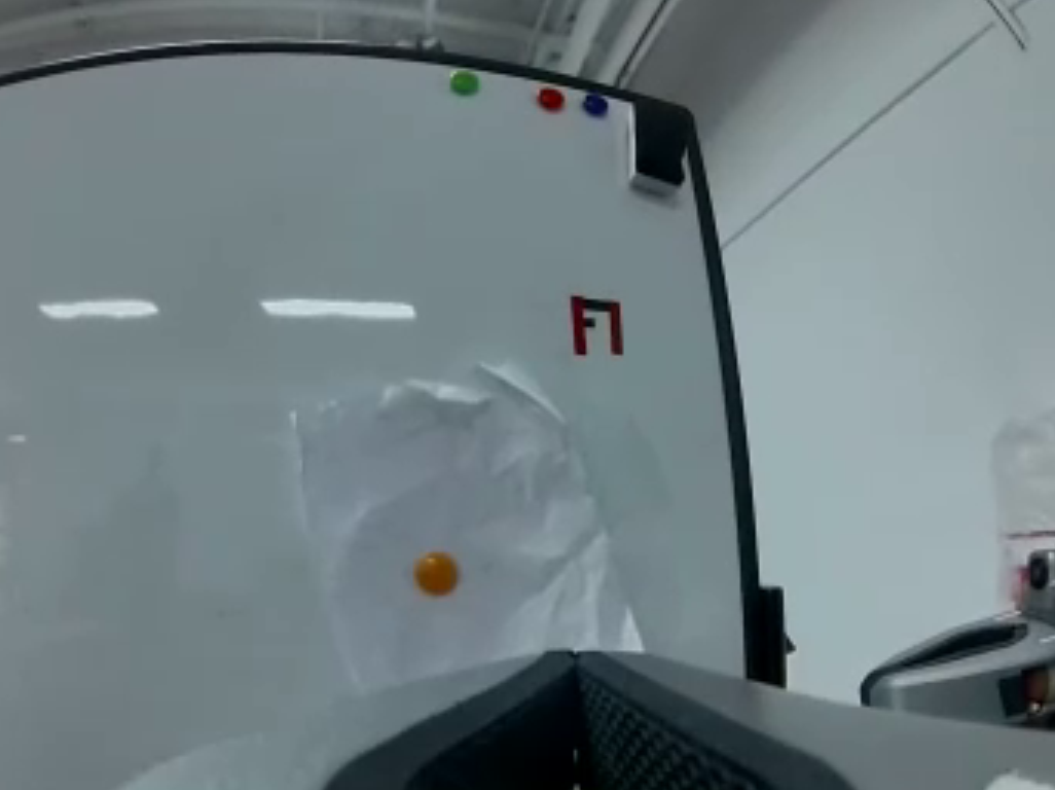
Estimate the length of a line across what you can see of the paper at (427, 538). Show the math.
True size ~ 21.5 cm
Endpoints: (314, 566), (593, 497)
Apparent size = sqrt((593 - 314)**2 + (566 - 497)**2) = 287 px
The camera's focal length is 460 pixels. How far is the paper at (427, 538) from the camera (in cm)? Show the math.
Depth = focal length * true size / apparent size = 460 * 21.5 / 287 = 34.5 cm
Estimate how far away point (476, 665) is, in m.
0.318
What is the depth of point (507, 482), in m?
0.353
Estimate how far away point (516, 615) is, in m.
0.333
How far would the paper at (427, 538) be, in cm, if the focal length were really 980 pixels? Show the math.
Depth = focal length * true size / apparent size = 980 * 21.5 / 287 = 73.4 cm
